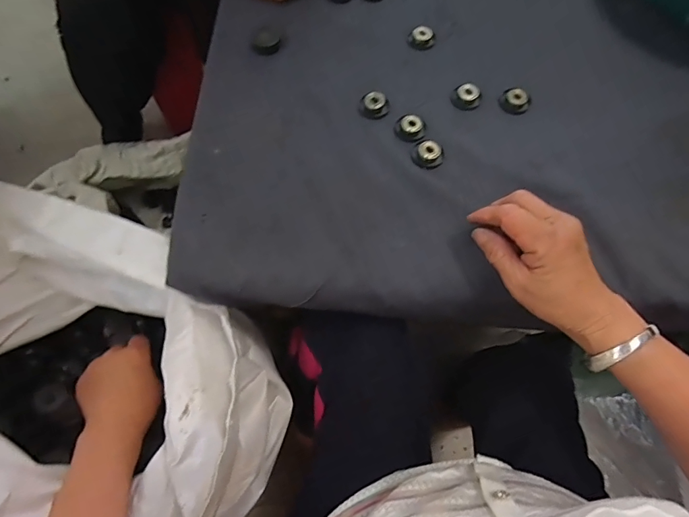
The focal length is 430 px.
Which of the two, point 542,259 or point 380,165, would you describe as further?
point 380,165

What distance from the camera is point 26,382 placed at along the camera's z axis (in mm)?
509

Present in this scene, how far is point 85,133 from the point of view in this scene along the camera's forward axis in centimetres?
114.1

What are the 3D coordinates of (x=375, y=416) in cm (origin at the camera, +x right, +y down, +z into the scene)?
(3.2, 16.1, 43.4)

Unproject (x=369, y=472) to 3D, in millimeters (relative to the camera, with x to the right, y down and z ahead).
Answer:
(26, 219, 436)

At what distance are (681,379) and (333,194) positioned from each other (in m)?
0.310

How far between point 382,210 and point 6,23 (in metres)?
1.424

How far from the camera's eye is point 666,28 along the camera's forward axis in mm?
522

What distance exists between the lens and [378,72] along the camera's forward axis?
48.4 cm

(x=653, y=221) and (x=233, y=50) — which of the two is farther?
(x=233, y=50)

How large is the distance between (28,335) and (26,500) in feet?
0.656

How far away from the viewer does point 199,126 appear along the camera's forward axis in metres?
0.447

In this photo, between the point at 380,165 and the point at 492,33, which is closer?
the point at 380,165

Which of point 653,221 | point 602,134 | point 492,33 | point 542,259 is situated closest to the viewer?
point 542,259

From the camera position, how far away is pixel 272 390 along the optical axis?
0.493 m

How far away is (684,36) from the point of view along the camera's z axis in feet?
1.677

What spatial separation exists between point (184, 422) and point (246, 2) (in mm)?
497

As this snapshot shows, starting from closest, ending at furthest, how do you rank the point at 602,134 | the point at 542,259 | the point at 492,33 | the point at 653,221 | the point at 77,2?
1. the point at 542,259
2. the point at 653,221
3. the point at 602,134
4. the point at 492,33
5. the point at 77,2

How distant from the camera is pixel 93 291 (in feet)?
1.579

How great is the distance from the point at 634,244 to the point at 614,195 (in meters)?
0.057

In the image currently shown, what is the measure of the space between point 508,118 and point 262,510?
2.400ft

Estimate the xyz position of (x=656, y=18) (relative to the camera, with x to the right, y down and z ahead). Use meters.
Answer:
(0.386, -0.297, 0.527)

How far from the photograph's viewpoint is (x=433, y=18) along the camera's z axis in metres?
0.530
